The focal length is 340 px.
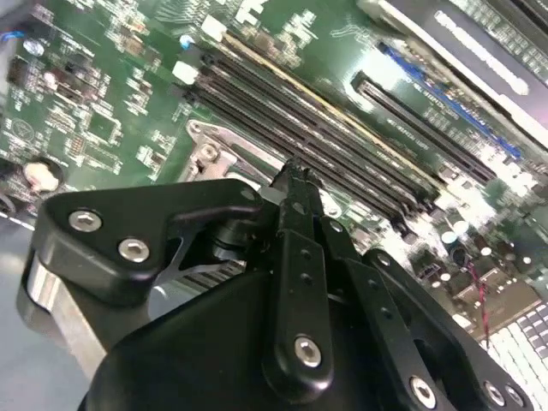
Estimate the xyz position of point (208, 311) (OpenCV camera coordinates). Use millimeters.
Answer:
(-13, 22, 69)

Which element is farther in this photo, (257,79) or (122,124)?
(122,124)

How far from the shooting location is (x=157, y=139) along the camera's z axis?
0.191 meters

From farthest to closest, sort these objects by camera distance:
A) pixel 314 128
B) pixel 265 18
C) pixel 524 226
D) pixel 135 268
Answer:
pixel 524 226, pixel 314 128, pixel 265 18, pixel 135 268

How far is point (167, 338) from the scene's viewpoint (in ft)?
0.197

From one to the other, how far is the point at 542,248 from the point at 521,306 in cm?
3.6

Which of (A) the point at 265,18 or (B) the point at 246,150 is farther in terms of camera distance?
(B) the point at 246,150

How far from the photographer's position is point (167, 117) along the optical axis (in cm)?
18.4

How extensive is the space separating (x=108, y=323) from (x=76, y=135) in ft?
0.536

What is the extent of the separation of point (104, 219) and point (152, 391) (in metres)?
0.038

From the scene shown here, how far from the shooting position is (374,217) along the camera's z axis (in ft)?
0.684

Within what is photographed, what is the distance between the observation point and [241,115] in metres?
0.176

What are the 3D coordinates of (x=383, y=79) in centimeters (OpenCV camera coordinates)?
(5.4, -6.1, 16.5)

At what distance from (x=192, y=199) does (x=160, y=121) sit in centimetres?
10.8

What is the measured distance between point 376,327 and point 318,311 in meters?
0.014

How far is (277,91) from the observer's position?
170 mm

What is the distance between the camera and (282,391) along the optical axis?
0.059 meters

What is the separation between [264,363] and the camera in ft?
0.206

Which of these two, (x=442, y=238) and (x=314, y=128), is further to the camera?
(x=442, y=238)

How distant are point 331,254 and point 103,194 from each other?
2.61 inches

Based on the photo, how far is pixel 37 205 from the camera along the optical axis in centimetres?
22.3

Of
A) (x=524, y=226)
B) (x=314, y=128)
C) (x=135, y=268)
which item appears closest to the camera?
(x=135, y=268)

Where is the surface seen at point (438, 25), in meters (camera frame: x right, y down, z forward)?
(0.046, -0.049, 0.093)
